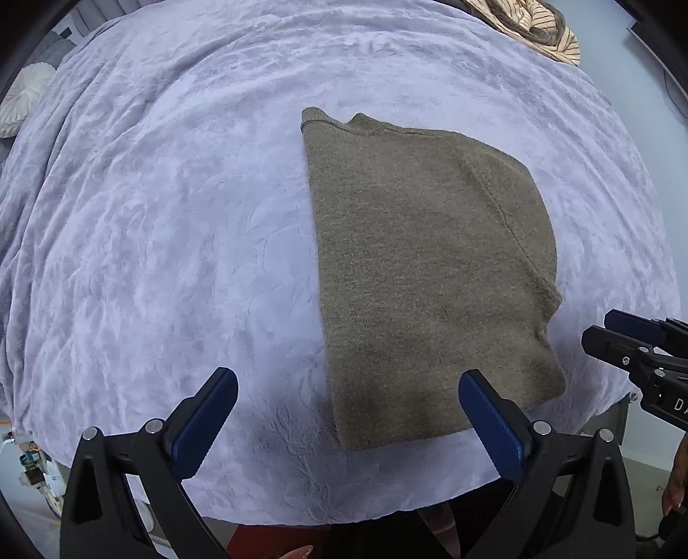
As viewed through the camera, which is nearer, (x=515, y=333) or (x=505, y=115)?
(x=515, y=333)

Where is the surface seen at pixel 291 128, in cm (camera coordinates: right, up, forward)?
(-6.8, 20.4, 28.9)

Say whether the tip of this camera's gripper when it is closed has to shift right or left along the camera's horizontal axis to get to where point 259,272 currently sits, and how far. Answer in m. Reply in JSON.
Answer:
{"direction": "left", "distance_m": 0.083}

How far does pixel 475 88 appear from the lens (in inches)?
12.23

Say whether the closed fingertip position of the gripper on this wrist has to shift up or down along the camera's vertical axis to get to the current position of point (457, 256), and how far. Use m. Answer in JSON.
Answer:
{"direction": "up", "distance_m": 0.066}

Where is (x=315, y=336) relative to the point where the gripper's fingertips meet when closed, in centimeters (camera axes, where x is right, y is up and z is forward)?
(-2.6, -0.8, 10.6)

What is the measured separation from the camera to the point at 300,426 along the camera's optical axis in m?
0.219

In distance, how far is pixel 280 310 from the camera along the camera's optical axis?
24.2cm

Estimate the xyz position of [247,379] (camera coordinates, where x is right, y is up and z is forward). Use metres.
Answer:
(-0.092, -0.085, 0.228)

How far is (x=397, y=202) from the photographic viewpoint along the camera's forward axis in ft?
0.816

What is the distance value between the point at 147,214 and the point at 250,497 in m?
0.357

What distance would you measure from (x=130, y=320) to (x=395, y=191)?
1.088 ft

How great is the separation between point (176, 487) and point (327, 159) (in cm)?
29.4

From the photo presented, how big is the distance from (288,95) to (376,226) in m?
0.262

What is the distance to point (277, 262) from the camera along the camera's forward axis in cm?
25.2

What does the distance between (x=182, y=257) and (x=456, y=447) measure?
1.151 ft

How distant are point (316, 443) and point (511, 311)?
227mm

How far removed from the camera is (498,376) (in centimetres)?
21.3

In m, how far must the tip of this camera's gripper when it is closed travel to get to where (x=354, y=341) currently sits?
0.098

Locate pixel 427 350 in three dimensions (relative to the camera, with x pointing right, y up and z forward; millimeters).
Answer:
(73, -54, 222)

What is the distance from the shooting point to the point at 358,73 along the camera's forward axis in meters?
0.316

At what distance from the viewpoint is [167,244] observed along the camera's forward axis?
256 millimetres

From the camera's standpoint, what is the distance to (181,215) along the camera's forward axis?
0.263 meters

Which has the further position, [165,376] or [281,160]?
[281,160]

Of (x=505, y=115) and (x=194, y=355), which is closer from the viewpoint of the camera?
(x=194, y=355)
